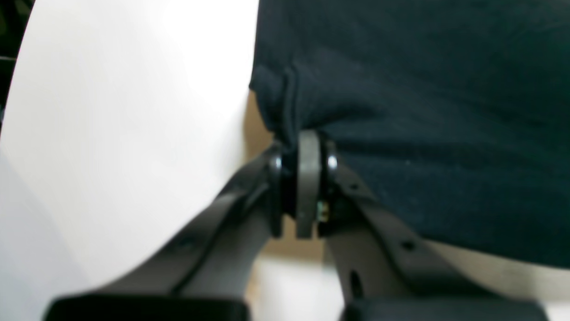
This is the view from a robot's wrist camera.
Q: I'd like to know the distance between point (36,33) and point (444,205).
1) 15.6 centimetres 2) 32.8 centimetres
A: 2)
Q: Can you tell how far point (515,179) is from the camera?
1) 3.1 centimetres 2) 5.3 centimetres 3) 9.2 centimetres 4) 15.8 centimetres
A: 4)
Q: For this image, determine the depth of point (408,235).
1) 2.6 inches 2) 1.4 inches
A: 1)
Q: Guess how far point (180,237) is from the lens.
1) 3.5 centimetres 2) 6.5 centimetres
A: 2)
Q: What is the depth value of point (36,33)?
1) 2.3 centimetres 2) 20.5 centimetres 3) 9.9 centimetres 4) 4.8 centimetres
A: 2)
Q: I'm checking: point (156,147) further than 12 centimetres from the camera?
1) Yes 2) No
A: 1)
